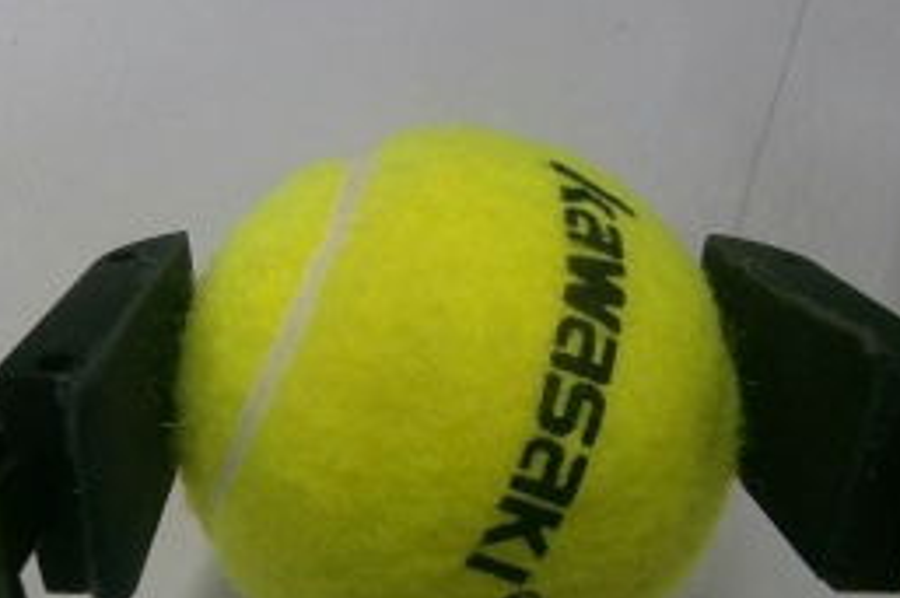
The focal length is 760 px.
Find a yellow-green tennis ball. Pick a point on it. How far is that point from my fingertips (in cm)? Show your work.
Where the fingertips would meet: pixel (428, 320), depth: about 10.8 cm
Yellow-green tennis ball: pixel (460, 407), depth: about 7.4 cm
Forward = object depth - fingertip depth = 7.4 - 10.8 = -3.4 cm
Right of the fingertips: about 0.2 cm
Down from the fingertips: about 1.0 cm
Straight-line distance = sqrt(forward^2 + right^2 + down^2) = sqrt((-3.4)^2 + 0.2^2 + 1.0^2) = 3.5 cm
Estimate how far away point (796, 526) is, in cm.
8.8
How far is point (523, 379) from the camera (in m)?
0.075
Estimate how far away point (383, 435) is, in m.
0.075
